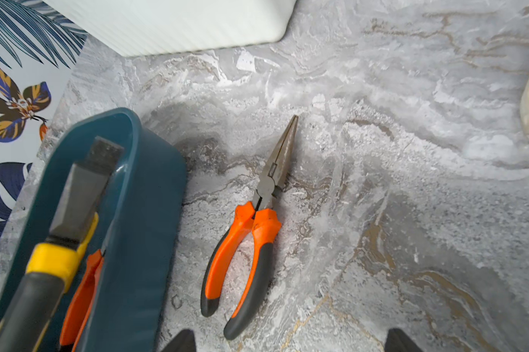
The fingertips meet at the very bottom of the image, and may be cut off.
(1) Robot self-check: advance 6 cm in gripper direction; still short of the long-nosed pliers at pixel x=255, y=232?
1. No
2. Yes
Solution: 2. Yes
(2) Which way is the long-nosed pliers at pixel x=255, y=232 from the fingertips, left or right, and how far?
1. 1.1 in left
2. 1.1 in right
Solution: 1. 1.1 in left
